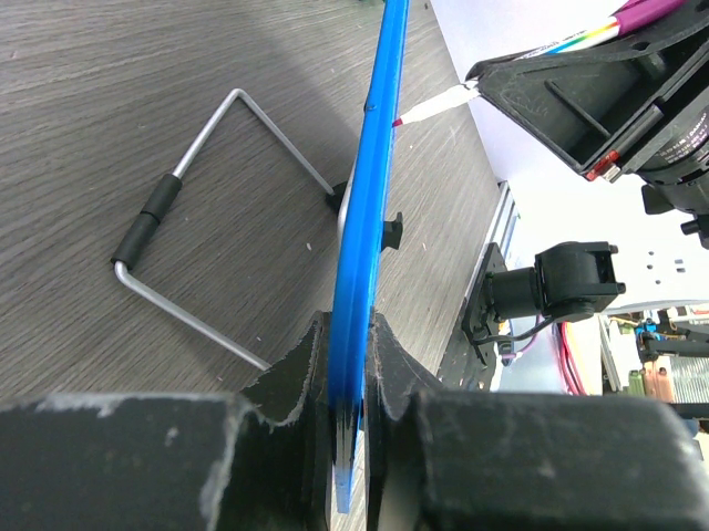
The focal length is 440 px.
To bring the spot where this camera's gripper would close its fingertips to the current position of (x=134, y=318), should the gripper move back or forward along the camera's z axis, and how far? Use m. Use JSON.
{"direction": "forward", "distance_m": 0.045}

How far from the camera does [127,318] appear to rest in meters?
0.192

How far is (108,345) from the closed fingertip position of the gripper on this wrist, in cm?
10.8

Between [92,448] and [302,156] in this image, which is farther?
[302,156]

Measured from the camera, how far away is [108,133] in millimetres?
201

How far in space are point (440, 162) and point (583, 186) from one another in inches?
13.73

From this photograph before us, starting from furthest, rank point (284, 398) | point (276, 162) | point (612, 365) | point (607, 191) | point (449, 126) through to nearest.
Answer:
1. point (612, 365)
2. point (607, 191)
3. point (449, 126)
4. point (276, 162)
5. point (284, 398)

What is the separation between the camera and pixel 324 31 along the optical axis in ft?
1.246

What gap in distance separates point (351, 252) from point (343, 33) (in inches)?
15.26

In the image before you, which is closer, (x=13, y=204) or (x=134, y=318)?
(x=13, y=204)

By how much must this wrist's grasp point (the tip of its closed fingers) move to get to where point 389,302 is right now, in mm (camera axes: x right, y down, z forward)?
(33, 12, 229)

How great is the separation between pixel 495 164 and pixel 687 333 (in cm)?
102.8

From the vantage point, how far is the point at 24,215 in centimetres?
16.7

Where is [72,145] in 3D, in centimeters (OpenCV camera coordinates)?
(-12.3, -5.3, 18.7)

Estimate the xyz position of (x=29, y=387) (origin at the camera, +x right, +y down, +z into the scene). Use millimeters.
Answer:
(-120, 44, 158)

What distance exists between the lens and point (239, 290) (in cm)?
24.6

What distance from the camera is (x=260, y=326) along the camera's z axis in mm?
254

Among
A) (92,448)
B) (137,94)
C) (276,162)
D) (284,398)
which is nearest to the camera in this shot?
(92,448)

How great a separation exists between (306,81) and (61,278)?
0.788 feet

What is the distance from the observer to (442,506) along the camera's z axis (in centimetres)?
3.0

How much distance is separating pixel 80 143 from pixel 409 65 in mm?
432

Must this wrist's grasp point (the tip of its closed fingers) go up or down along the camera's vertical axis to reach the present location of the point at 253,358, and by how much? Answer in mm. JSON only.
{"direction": "down", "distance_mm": 33}

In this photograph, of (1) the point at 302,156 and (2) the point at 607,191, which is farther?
(2) the point at 607,191

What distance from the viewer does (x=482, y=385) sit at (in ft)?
1.651

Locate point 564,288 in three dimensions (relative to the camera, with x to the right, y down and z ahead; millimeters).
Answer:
(234, 23, 485)

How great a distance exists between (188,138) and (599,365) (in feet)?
3.993

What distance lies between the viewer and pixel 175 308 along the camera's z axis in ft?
0.691
